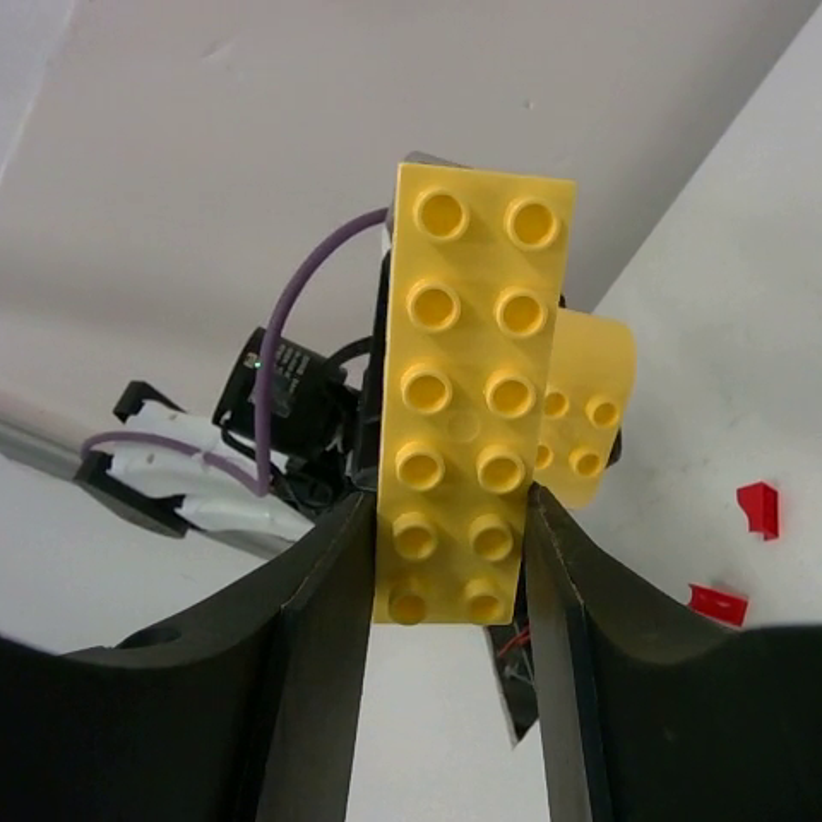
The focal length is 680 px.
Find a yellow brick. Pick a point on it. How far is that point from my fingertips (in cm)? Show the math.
Where the fingertips would meet: pixel (452, 503), depth ≈ 14.9 cm
Yellow brick: pixel (478, 235), depth ≈ 11.9 cm
Ahead = object depth - fingertip depth = 11.9 - 14.9 = -3.0 cm
Right of the fingertips ≈ 0.6 cm
Down from the fingertips ≈ -5.1 cm
Straight-line distance = sqrt(ahead^2 + right^2 + down^2) = sqrt((-3.0)^2 + 0.6^2 + (-5.1)^2) = 5.9 cm
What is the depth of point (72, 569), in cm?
82.6
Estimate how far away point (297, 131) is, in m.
0.652
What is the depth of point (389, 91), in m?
0.652
